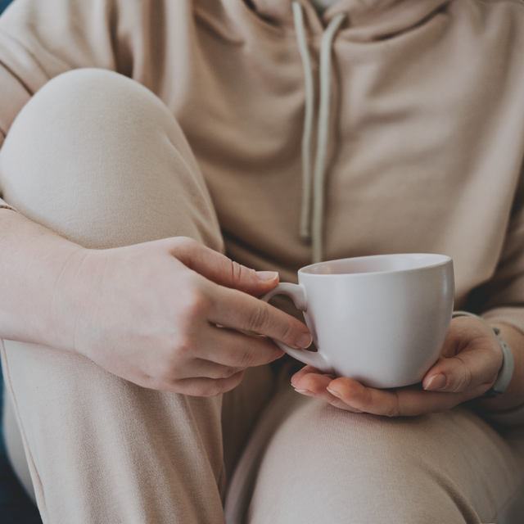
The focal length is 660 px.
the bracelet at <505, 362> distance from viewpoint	441 millimetres
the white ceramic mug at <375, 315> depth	350 millimetres
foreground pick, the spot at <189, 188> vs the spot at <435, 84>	The spot at <189, 188>
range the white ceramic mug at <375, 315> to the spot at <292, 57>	288 millimetres
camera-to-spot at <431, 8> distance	539 millimetres
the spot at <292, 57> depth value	554 millimetres
